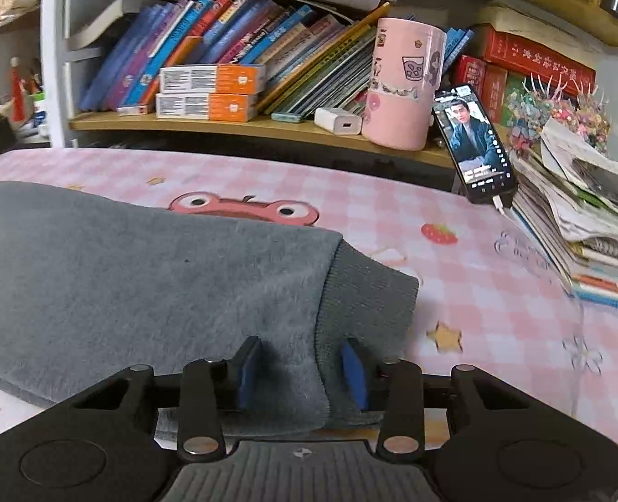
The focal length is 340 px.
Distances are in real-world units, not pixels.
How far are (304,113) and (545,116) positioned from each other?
0.351 m

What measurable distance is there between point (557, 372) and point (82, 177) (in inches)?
20.16

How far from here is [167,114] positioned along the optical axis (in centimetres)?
43.7

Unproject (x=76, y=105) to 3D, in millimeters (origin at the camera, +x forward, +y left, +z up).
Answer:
(478, 424, 276)

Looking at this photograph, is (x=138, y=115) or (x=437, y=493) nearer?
(x=437, y=493)

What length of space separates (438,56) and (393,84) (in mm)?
71

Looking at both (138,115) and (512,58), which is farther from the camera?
(138,115)

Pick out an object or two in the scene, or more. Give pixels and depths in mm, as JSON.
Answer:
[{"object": "propped black phone", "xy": [476, 145], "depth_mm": 383}]

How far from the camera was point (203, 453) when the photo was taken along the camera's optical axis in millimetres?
52

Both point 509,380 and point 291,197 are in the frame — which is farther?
point 291,197

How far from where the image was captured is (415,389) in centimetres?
7.6

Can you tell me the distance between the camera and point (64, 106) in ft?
1.394

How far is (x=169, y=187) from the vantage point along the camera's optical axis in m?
0.336

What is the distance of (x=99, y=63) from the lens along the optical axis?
1.563ft

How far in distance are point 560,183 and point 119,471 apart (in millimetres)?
373

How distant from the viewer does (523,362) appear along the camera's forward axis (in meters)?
0.181

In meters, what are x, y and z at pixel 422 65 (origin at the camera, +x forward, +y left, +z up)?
(0.334, -0.130, 0.214)

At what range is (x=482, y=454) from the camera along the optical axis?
0.048 m
